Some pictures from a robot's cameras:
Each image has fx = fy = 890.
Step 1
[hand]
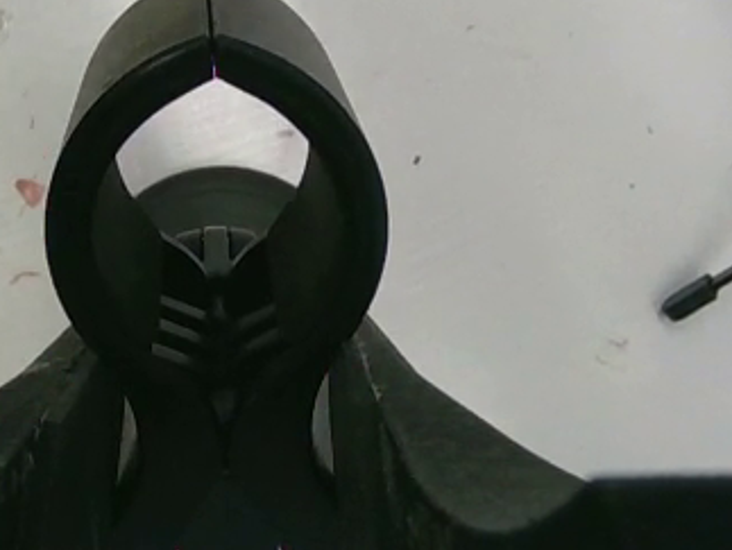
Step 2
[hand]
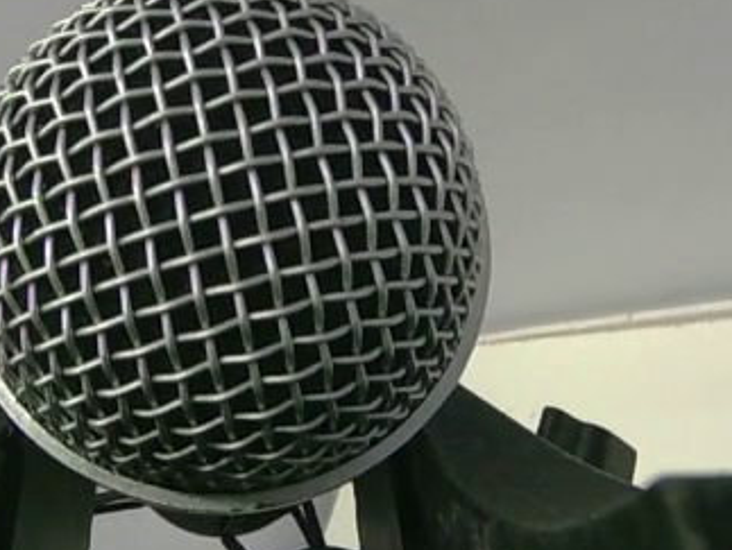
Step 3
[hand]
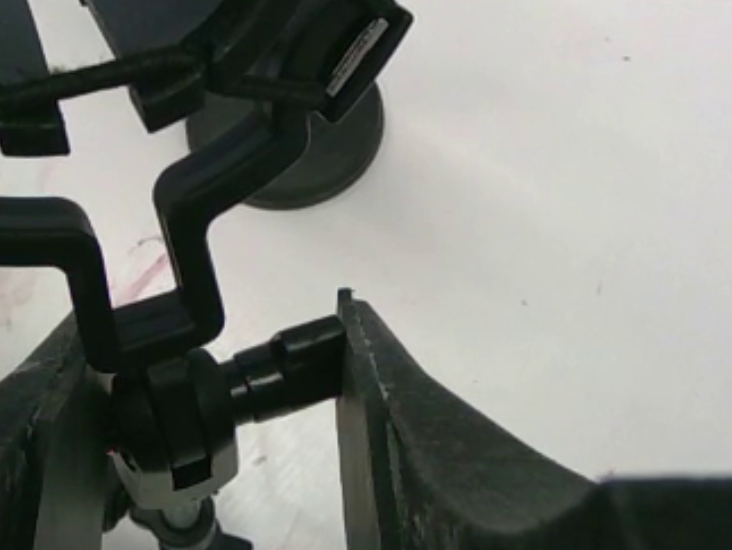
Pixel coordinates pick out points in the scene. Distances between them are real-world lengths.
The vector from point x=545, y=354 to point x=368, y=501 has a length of 36 cm.
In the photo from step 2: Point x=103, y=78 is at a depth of 8 cm.
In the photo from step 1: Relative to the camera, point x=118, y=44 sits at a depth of 11 cm.
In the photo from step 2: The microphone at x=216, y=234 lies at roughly 8 cm from the camera.
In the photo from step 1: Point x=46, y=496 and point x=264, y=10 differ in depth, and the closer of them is point x=46, y=496.
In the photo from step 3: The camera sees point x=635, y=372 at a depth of 45 cm.
